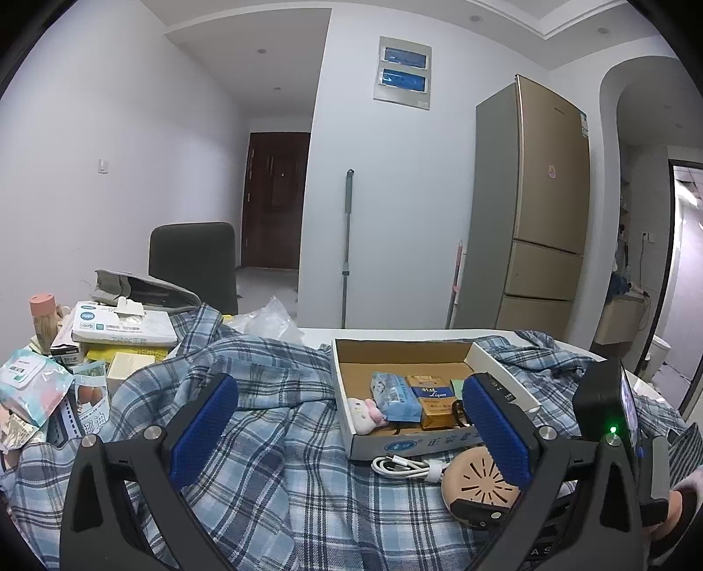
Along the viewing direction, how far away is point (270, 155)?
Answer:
Approximately 360 cm.
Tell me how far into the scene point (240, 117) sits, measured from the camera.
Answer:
Approximately 293 cm.
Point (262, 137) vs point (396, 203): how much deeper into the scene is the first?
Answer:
Approximately 210 cm.
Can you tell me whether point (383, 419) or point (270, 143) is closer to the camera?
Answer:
Point (383, 419).
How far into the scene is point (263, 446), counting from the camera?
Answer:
Approximately 21 cm.
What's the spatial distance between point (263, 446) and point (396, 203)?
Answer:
Approximately 139 cm.
